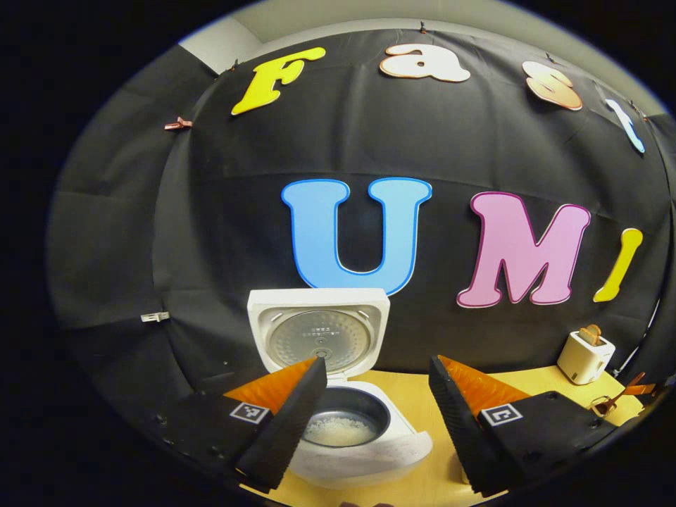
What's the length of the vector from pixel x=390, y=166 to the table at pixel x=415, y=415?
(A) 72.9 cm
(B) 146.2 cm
(A)
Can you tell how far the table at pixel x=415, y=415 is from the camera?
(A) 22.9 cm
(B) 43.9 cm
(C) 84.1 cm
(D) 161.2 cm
(B)
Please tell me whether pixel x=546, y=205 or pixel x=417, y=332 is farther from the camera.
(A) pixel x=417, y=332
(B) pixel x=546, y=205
(A)
